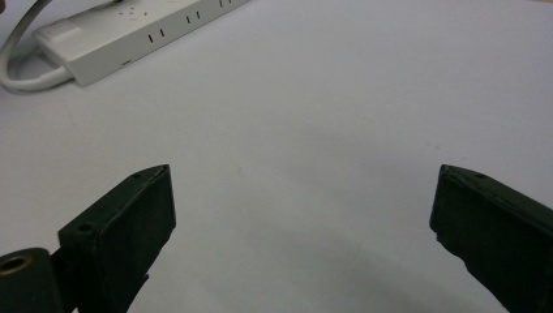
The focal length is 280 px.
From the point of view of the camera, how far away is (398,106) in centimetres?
19.2

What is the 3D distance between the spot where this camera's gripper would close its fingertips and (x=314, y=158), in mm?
58

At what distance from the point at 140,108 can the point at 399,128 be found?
18.4 centimetres

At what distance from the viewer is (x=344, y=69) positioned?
0.734 ft

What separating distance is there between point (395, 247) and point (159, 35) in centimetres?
26.2

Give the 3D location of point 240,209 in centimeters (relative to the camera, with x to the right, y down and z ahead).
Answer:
(-1.9, 2.8, 15.0)

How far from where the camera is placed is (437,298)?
4.55 inches

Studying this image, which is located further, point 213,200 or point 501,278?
point 213,200

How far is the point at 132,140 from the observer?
0.191m

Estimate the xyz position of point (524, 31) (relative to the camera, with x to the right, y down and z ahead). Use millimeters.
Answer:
(210, -105, 238)

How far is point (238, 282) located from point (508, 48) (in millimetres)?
265

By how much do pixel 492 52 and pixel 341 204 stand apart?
7.50 inches

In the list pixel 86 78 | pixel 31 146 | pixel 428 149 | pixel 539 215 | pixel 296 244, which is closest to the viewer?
pixel 539 215

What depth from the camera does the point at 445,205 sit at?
3.32 inches

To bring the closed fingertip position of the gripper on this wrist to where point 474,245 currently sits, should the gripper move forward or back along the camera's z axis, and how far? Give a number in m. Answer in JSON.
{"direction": "back", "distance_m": 0.037}

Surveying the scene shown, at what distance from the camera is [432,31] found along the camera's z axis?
0.251m

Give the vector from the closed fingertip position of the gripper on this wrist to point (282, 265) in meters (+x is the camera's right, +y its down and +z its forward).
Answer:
(-0.006, 0.043, 0.017)

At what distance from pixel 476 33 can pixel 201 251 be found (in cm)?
27.9

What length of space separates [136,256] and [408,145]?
15.4cm

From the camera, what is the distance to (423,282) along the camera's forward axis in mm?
120

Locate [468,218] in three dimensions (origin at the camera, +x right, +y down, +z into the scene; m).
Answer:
(0.052, 0.017, 0.076)

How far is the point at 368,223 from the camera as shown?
0.139 metres

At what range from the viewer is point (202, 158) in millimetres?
175

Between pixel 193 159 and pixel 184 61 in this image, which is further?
pixel 184 61

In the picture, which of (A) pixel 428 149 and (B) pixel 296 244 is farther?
(A) pixel 428 149

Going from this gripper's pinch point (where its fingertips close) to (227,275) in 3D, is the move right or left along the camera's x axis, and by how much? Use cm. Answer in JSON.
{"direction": "left", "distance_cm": 3.1}

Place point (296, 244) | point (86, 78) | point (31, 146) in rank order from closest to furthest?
point (296, 244), point (31, 146), point (86, 78)
